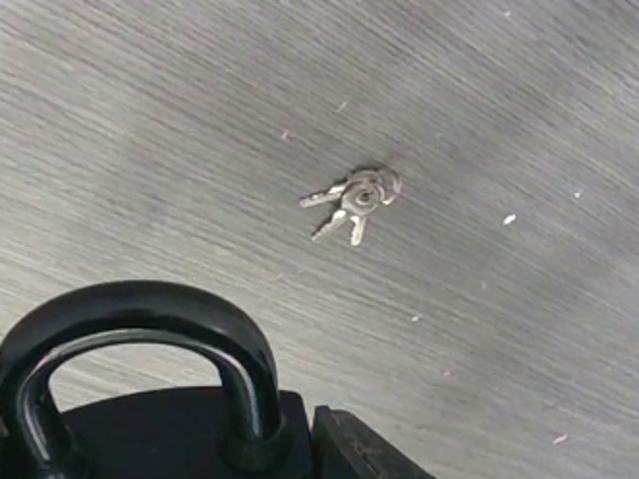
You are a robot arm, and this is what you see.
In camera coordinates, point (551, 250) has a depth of 0.396 meters.
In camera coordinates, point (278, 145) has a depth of 0.319 meters.
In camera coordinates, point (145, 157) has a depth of 0.305 meters.
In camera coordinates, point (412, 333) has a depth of 0.410 meters.
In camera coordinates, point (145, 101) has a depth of 0.291 meters.
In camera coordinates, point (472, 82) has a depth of 0.326 meters.
